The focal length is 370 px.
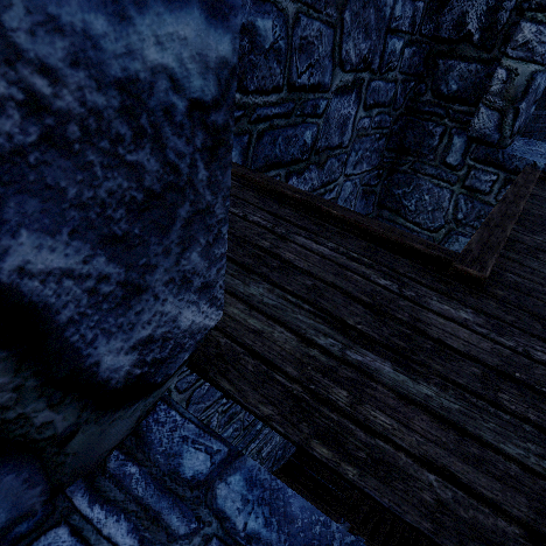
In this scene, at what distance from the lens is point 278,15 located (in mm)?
3055

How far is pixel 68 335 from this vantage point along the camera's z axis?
2.17ft

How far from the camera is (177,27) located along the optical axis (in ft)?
1.99

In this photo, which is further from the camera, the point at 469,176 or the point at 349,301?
the point at 469,176

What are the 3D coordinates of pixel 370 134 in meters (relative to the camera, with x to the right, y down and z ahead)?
(1.38, -1.90, 5.33)

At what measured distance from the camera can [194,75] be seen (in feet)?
2.17

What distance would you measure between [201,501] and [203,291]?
491 mm

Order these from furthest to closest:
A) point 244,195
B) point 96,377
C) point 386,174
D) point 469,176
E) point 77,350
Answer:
point 386,174 > point 469,176 > point 244,195 > point 96,377 > point 77,350

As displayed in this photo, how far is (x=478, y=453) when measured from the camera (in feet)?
3.26

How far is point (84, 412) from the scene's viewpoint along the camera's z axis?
2.50 feet

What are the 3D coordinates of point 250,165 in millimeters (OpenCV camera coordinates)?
(-189, -951, 3497)

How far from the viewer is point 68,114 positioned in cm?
53

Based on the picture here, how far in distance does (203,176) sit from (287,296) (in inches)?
32.5

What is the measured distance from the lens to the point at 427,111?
5.80 metres

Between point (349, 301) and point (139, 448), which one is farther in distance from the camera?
point (349, 301)

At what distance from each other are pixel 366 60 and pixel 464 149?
7.53 feet

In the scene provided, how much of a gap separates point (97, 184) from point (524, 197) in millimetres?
3511

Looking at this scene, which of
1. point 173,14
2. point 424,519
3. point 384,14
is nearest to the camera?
point 173,14

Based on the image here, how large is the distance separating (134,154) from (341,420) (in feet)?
2.80

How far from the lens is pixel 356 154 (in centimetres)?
523

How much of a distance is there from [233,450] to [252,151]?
9.60 ft

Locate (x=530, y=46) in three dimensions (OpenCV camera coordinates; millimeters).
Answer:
(3165, -2758, 4630)

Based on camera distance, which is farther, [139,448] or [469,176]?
[469,176]
